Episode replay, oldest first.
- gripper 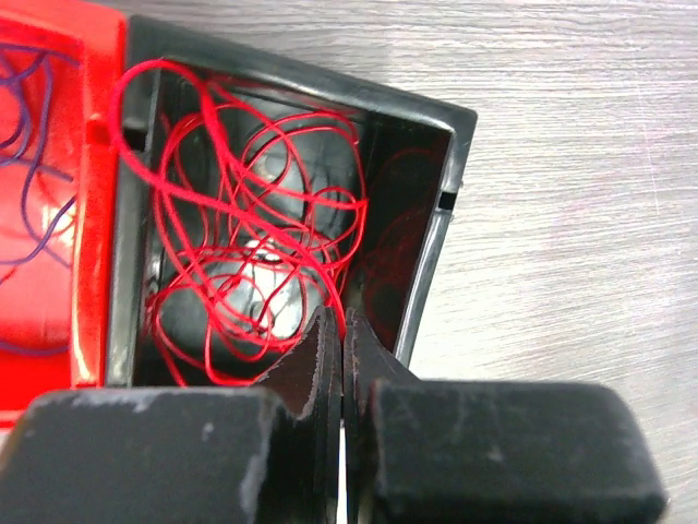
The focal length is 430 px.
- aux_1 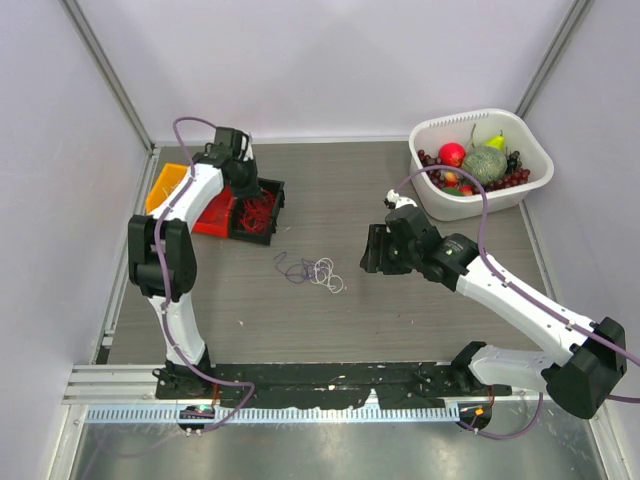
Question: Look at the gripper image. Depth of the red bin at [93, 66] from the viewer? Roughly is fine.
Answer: approximately 12 cm

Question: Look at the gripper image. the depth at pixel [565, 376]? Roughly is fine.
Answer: approximately 34 cm

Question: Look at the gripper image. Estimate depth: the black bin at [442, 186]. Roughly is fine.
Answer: approximately 16 cm

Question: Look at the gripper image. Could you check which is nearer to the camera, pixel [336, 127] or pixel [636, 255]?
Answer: pixel [336, 127]

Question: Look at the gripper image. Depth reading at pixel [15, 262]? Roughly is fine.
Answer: approximately 20 cm

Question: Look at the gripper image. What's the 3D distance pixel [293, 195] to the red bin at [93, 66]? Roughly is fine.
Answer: approximately 10 cm

